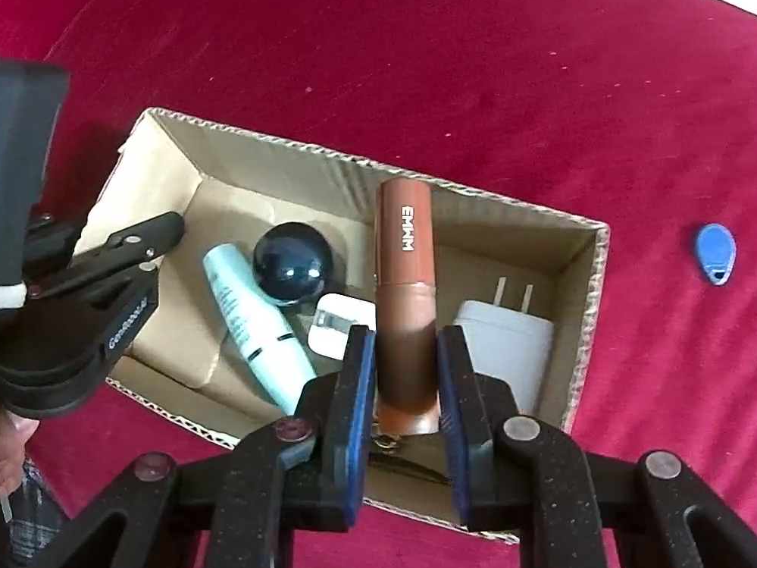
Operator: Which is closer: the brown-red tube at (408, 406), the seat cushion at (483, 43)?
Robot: The brown-red tube sits closer.
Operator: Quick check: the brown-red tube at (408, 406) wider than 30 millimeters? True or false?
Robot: false
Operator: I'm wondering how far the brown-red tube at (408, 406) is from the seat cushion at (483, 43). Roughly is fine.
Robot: Estimated: 23 centimeters.
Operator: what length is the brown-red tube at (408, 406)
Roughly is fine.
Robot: About 7 centimeters.
